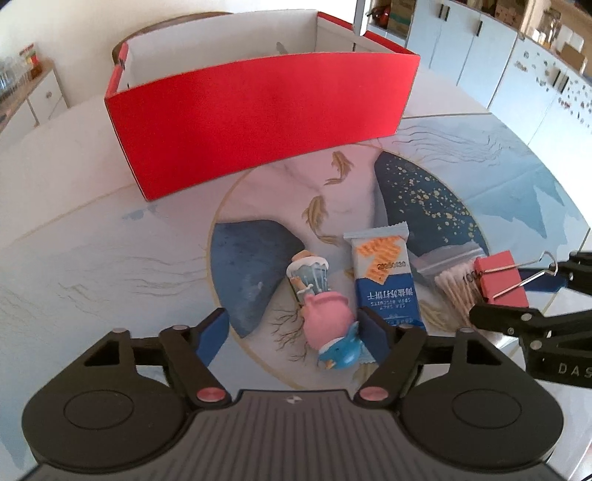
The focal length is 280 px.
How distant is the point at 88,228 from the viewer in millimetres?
199

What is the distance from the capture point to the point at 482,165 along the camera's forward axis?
11.02 inches

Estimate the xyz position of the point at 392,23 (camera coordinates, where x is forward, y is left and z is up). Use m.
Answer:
(1.836, -0.928, 2.089)

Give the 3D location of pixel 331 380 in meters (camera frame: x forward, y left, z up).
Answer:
(0.151, -0.023, -0.080)

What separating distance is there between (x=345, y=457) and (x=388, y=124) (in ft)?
0.983

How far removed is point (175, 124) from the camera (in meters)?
0.169

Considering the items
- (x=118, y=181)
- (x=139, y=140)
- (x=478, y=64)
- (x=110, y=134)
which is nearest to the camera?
(x=139, y=140)

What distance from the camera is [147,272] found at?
18.2cm

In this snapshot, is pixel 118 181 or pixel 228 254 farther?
pixel 118 181

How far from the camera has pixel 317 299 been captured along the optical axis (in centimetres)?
14.7

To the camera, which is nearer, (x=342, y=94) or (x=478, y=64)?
(x=342, y=94)

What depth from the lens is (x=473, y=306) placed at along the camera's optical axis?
151 mm

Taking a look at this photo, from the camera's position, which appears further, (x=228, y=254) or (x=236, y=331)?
(x=228, y=254)

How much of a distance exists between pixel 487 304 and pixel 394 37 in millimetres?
2792

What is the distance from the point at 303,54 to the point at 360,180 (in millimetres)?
123

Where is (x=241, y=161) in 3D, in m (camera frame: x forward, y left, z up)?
(0.230, 0.045, 0.074)

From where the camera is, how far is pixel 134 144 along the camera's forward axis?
165mm

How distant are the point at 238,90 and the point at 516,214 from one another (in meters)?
0.311

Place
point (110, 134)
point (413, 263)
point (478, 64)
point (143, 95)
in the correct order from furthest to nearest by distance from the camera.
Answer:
point (478, 64), point (110, 134), point (413, 263), point (143, 95)

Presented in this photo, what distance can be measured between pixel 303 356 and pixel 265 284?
2.14 inches

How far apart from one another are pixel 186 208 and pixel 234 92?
101 millimetres

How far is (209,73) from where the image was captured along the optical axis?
0.484ft

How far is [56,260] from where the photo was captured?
0.588 ft
